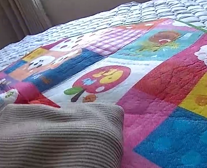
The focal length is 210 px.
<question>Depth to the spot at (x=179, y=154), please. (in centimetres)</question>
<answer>21.6 centimetres</answer>
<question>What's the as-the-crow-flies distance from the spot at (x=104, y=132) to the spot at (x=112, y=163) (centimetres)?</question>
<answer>3.1 centimetres</answer>
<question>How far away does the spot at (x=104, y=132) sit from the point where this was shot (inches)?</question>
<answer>7.9 inches</answer>
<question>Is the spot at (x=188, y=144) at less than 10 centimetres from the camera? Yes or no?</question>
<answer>No</answer>
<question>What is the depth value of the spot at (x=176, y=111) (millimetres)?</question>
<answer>280 millimetres</answer>
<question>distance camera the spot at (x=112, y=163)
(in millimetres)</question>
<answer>181 millimetres</answer>
